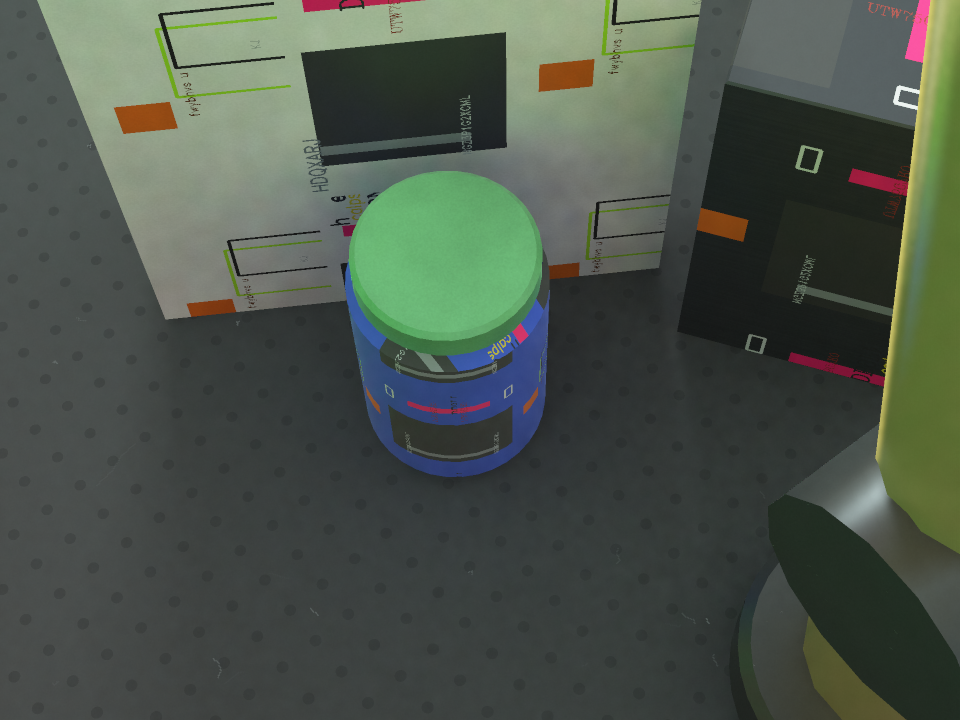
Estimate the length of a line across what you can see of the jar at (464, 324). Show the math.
Real size: about 6.6 cm
Edge pixels: (351, 324), (547, 324)
Apparent size = 547 - 351 = 196 px
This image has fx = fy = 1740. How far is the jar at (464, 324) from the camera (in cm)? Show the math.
Distance = focal length * real size / apparent size = 1740 * 6.6 / 196 = 58.6 cm
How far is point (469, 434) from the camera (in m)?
0.63
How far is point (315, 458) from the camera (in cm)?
67.4
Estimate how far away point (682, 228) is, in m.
0.71
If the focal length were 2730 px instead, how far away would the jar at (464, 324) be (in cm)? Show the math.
Distance = focal length * real size / apparent size = 2730 * 6.6 / 196 = 91.9 cm
